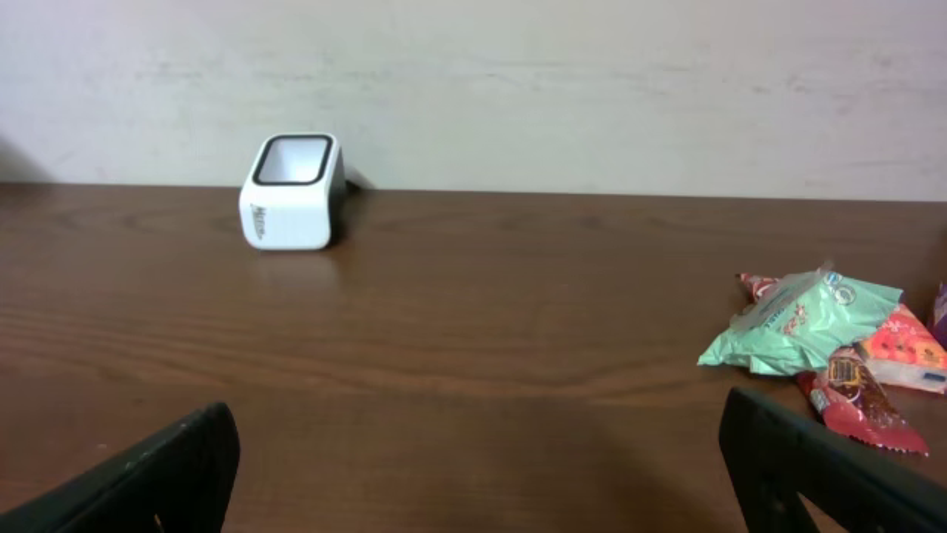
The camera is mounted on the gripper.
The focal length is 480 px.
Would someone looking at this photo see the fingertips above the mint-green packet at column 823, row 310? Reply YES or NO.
NO.
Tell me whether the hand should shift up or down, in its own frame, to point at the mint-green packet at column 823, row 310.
Down.
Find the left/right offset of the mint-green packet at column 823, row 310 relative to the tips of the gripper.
Right: 23.9 cm.
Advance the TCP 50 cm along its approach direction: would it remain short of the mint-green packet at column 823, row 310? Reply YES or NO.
NO.
